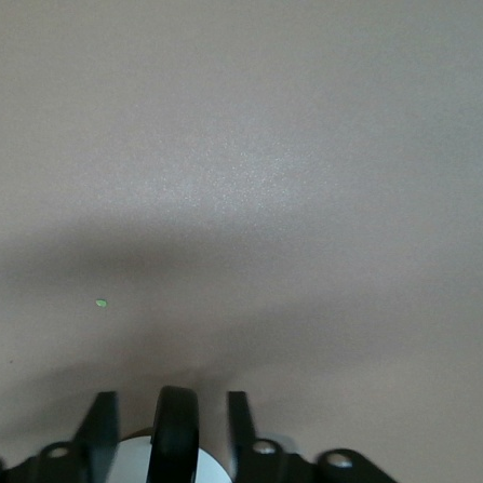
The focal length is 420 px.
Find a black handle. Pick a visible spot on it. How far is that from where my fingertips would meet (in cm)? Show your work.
Where the fingertips would meet: at (171, 413), depth ≈ 16.4 cm
Black handle: at (174, 443), depth ≈ 15.2 cm
Ahead = object depth - fingertip depth = 15.2 - 16.4 = -1.2 cm
Right of the fingertips ≈ 0.2 cm
Down from the fingertips ≈ 0.7 cm
Straight-line distance = √(ahead² + right² + down²) = √((-1.2)² + 0.2² + 0.7²) = 1.4 cm
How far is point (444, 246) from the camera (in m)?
0.208
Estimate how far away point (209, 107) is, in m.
0.200
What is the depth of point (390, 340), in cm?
21.1
